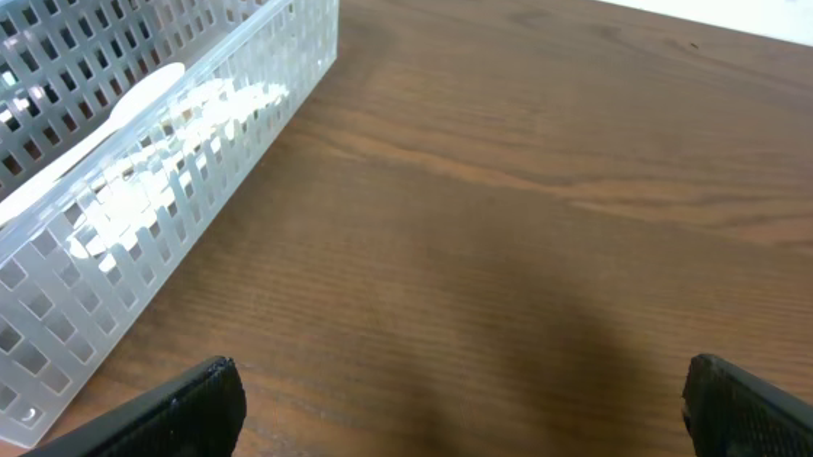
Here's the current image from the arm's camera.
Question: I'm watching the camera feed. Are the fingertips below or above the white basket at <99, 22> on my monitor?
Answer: below

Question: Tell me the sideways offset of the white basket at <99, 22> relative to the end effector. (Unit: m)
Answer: left by 0.227 m

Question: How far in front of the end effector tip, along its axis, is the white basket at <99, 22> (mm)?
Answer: about 249 mm

